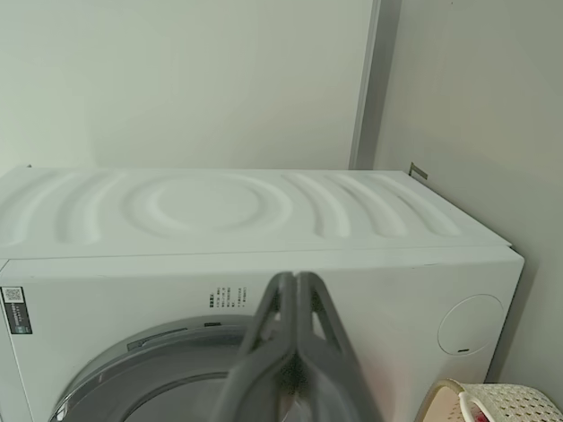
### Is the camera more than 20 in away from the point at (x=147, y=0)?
Yes

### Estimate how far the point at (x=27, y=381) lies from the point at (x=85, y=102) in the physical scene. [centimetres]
67.0 cm

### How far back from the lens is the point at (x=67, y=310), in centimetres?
48.2 cm

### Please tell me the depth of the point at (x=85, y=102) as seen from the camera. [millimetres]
1000 mm

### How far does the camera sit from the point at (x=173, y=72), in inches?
40.2 in

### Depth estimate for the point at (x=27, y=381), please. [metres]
0.510 m

